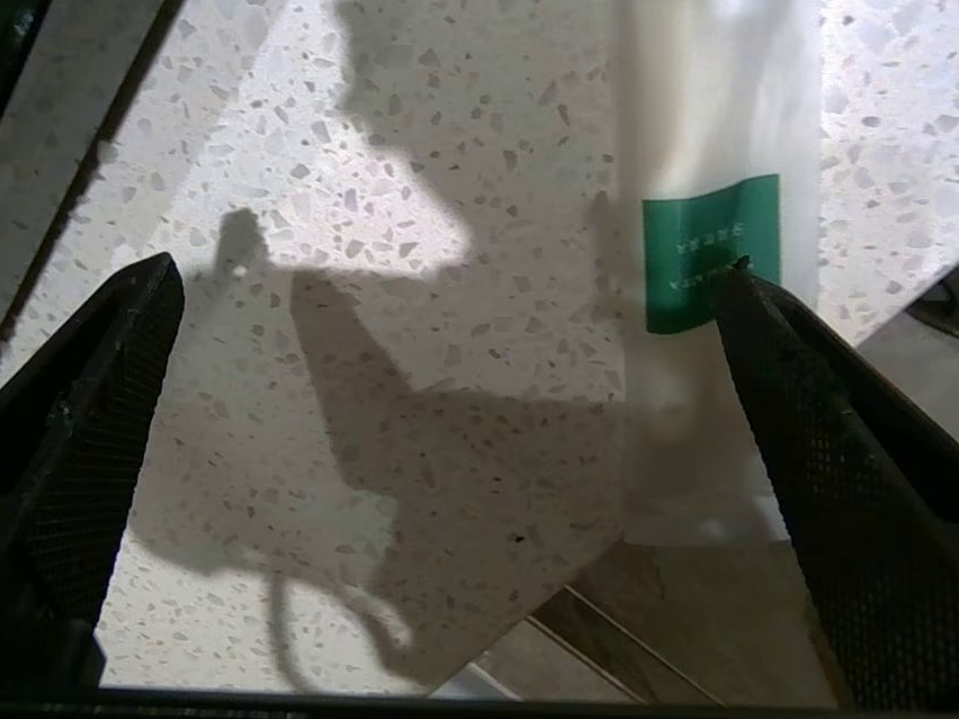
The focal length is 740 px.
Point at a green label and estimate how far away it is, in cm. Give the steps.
Location: (711, 227)
Edge pixels: (645, 256), (779, 252)
Size in pixels = √((779 − 645)² + (256 − 252)²) = 134 px
Actual size ≈ 2.6 cm
Depth = focal length × actual size / size in pixels = 740 × 2.6 / 134 = 14.4 cm
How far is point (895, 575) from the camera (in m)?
0.08
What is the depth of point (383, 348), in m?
0.17
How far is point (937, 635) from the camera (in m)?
0.08
